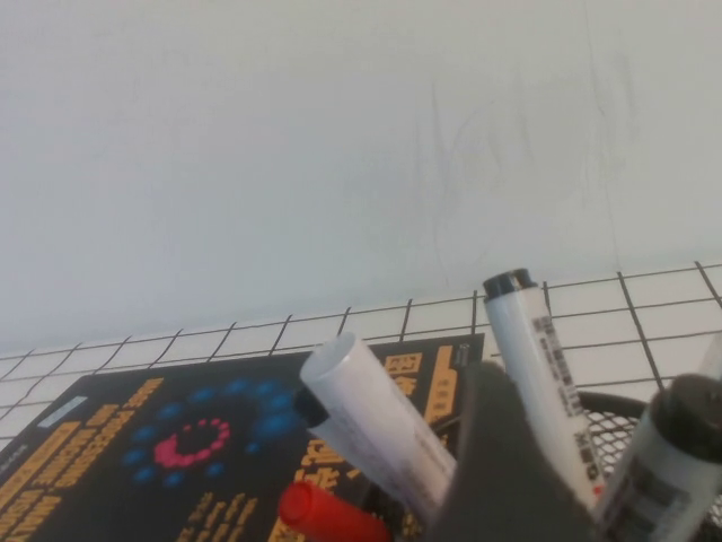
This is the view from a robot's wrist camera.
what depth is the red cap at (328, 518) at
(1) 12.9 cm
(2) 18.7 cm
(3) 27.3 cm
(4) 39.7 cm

1

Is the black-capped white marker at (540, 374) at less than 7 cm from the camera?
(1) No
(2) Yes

1

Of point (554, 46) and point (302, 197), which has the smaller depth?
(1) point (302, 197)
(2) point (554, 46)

2

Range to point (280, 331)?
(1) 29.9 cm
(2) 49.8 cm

2

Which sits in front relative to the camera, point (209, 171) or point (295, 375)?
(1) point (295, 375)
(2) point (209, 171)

1

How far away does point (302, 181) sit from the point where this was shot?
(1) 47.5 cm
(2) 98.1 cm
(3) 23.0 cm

1

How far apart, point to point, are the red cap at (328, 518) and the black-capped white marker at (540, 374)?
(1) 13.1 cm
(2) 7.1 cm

2

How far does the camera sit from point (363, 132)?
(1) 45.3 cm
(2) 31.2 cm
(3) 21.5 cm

1

